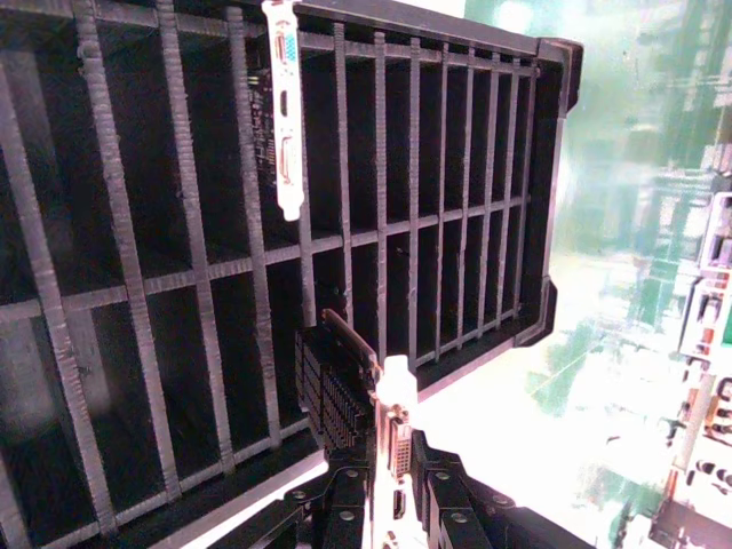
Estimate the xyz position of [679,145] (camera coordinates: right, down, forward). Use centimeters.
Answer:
(272.3, -115.2, 387.8)

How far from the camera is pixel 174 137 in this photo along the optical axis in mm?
245

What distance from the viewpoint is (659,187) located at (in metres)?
3.712

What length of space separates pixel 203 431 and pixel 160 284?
0.116m

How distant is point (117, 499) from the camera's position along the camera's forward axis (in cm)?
26.5

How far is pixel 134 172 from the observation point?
273 millimetres

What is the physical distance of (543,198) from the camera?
20.35 inches

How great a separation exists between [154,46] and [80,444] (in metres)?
0.218

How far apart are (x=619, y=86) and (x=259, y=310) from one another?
122.82 inches

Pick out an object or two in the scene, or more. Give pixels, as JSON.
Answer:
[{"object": "graphics card", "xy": [395, 439]}]

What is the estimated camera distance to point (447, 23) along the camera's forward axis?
0.341 metres

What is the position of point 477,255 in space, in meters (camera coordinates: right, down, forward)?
(0.116, -0.023, 0.480)

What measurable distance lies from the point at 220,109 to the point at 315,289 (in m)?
0.154

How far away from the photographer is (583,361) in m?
3.363

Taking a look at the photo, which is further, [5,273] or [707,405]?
[707,405]

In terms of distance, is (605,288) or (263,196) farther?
(605,288)

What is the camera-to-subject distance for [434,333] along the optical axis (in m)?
0.447

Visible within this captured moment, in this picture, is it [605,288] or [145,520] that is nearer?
[145,520]
